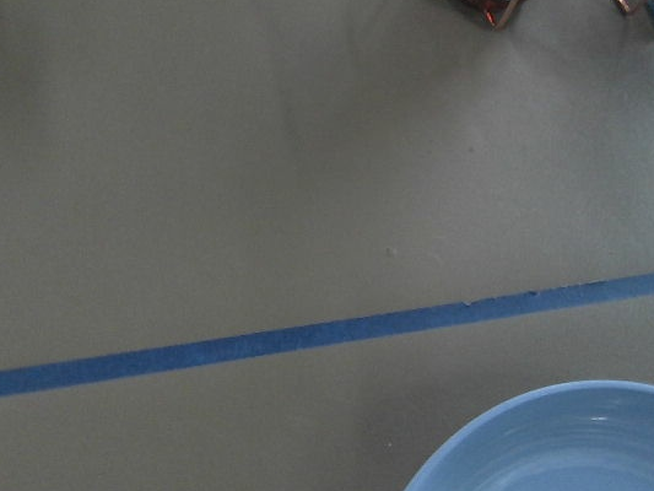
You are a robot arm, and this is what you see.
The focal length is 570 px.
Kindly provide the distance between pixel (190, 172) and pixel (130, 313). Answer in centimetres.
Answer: 6.8 cm
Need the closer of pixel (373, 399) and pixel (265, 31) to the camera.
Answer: Pixel (373, 399)
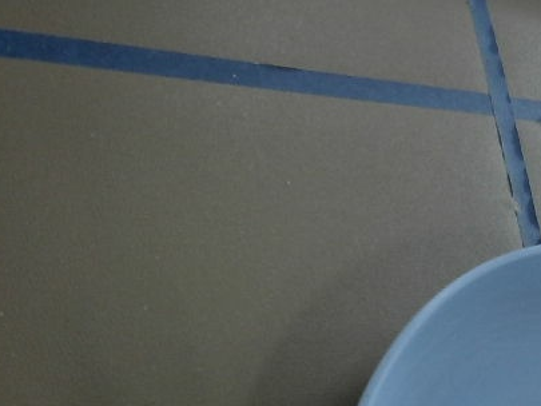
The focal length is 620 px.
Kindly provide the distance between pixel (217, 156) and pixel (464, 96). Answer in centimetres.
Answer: 12.4 cm
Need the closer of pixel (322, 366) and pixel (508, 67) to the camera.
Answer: Pixel (322, 366)
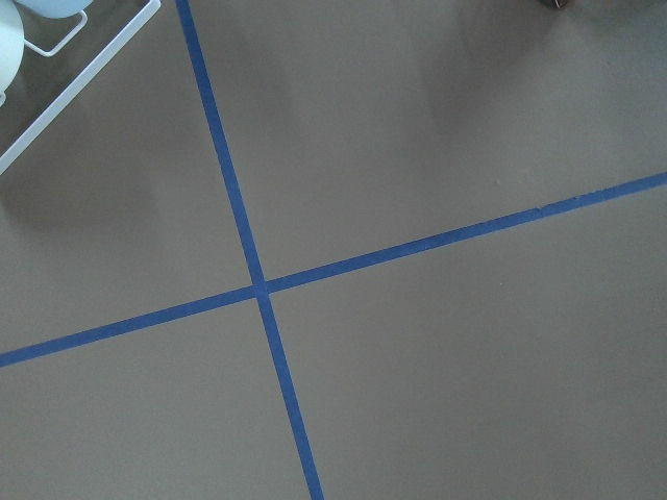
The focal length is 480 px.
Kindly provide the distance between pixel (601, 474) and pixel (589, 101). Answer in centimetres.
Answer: 30.6 cm
